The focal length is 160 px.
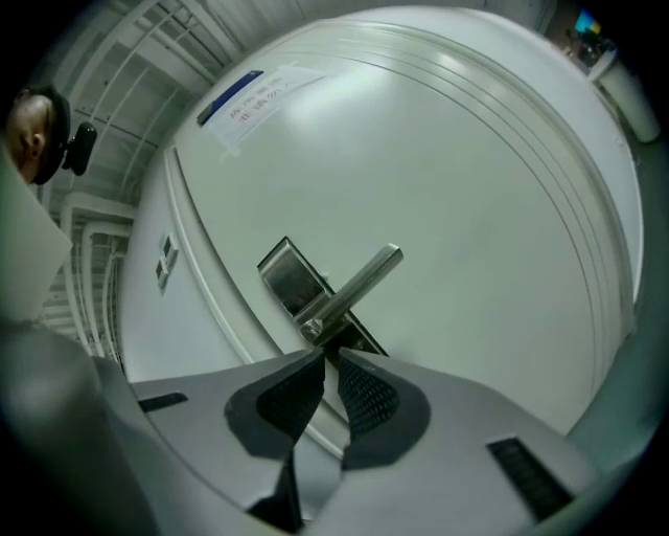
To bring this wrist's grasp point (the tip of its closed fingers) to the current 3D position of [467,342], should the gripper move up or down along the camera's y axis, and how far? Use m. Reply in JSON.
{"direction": "down", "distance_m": 0.047}

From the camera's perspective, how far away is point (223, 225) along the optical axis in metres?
0.262

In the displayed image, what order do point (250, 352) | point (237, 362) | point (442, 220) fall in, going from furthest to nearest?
point (237, 362) > point (250, 352) > point (442, 220)

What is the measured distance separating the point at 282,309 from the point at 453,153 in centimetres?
36.8

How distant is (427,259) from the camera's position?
191mm

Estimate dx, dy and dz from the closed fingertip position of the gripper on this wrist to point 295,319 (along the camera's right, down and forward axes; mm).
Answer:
(-47, 15, 110)

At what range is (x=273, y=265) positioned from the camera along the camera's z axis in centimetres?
22.7

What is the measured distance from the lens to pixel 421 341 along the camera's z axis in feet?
0.618

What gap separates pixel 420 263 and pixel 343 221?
0.119 meters

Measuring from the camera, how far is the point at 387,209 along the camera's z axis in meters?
0.203

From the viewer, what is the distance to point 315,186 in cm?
22.5

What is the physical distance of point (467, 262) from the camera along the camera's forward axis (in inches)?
7.02

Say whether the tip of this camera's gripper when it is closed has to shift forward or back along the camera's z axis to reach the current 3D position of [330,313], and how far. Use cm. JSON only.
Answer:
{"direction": "forward", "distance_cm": 4.0}

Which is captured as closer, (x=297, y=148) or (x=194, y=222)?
(x=297, y=148)

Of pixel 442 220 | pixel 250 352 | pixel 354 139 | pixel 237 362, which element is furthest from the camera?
pixel 237 362

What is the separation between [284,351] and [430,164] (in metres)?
0.365

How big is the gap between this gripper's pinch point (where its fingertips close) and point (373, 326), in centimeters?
11.5

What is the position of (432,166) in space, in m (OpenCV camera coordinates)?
(0.149, -0.158, 0.190)

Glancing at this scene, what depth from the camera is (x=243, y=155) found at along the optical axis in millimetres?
261

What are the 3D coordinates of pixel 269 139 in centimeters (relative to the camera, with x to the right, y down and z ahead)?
(-12.9, -26.5, 24.9)

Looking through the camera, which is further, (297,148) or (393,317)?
(297,148)

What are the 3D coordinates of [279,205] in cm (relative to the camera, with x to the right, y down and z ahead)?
(-8.7, -10.7, 23.7)

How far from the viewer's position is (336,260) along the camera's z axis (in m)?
0.216

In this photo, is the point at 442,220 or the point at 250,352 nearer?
the point at 442,220

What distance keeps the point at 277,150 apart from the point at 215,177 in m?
0.164

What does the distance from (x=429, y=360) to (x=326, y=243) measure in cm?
22.1

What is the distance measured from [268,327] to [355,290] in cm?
17.1
